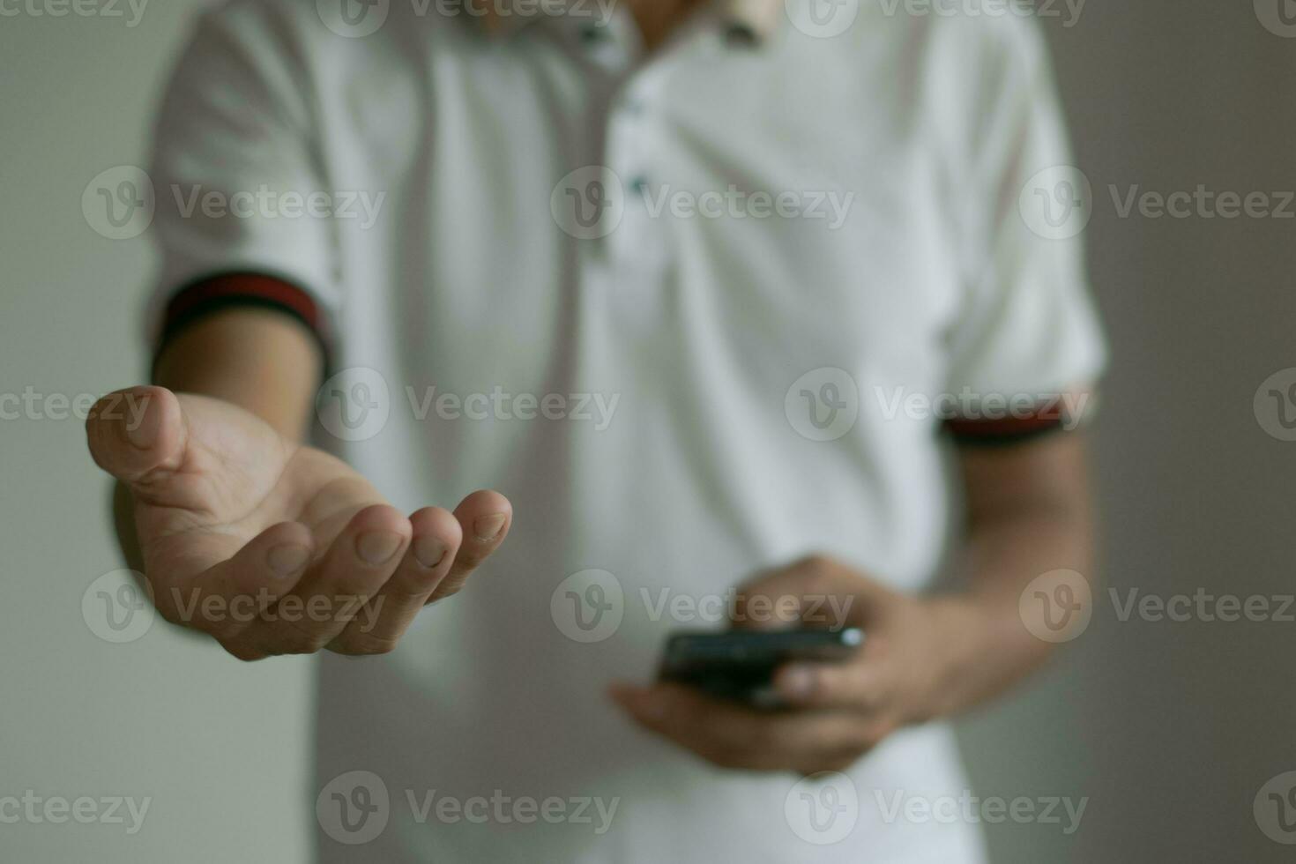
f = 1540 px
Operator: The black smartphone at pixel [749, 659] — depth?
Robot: 754 millimeters
